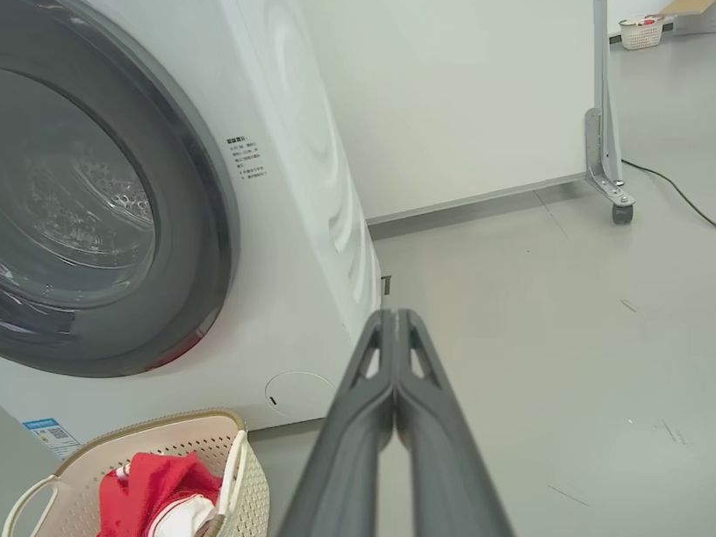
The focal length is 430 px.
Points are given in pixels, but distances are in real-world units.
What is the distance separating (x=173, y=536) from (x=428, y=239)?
2.875 feet

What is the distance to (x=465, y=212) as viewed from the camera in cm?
124.0

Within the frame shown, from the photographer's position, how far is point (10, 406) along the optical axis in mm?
691

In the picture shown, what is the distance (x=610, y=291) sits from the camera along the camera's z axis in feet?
2.55

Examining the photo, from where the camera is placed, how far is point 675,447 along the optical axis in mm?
498

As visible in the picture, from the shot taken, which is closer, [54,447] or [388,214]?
[54,447]

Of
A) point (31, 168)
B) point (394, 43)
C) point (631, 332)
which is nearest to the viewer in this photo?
point (31, 168)

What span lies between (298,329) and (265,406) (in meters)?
0.17

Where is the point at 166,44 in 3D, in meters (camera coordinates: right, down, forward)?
(-0.178, -0.208, 0.408)

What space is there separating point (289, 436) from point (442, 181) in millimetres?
734

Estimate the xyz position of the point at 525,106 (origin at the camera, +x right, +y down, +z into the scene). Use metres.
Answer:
(0.391, -0.382, 1.014)

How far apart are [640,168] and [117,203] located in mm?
1257

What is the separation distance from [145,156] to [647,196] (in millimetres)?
1085

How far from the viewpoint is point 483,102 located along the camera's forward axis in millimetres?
1014

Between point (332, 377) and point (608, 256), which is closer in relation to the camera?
point (332, 377)

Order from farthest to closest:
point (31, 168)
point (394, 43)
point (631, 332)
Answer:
1. point (394, 43)
2. point (631, 332)
3. point (31, 168)

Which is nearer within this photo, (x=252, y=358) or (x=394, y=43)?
(x=252, y=358)

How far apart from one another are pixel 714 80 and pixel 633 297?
148.9 cm

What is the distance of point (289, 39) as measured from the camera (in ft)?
1.96

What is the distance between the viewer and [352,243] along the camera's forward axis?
0.72 metres

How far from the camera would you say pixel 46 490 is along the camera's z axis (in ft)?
1.86

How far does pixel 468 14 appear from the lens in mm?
919

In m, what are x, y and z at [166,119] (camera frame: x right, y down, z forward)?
(-0.177, -0.137, 0.406)
